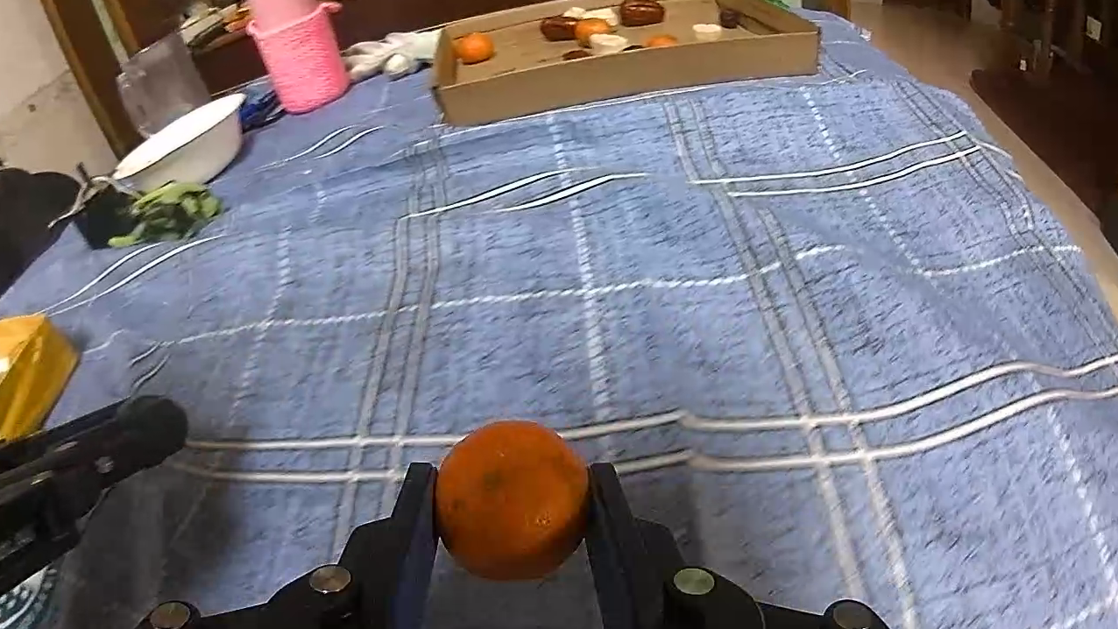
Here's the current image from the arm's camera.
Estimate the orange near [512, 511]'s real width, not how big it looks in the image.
Probably around 1.2 inches.
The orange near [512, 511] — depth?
Approximately 3.9 inches.
